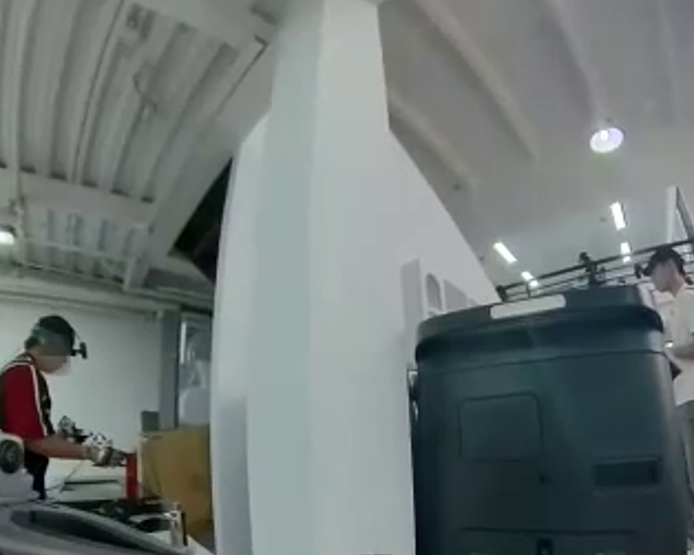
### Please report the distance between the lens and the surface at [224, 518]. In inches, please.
about 40.8 inches

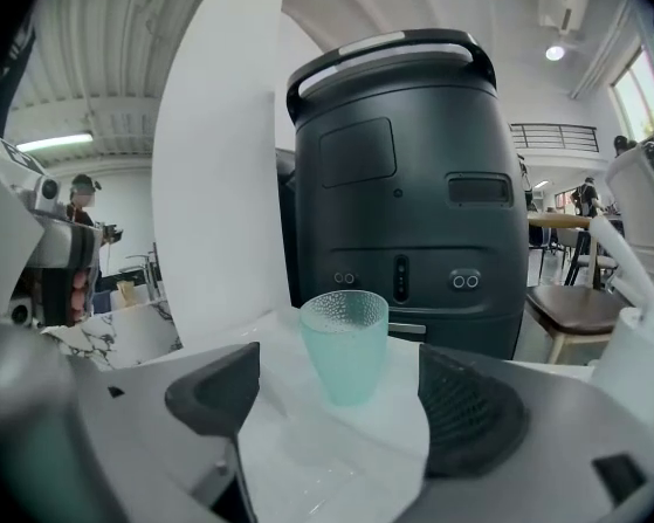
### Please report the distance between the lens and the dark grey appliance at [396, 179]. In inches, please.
about 11.0 inches

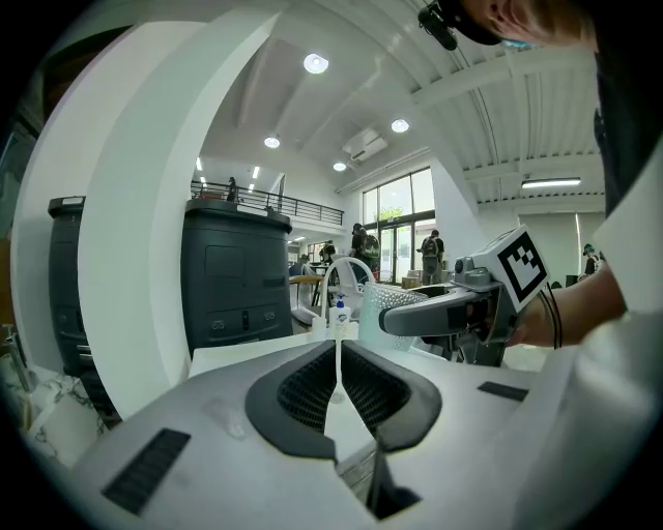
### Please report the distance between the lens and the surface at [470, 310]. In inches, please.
about 4.4 inches

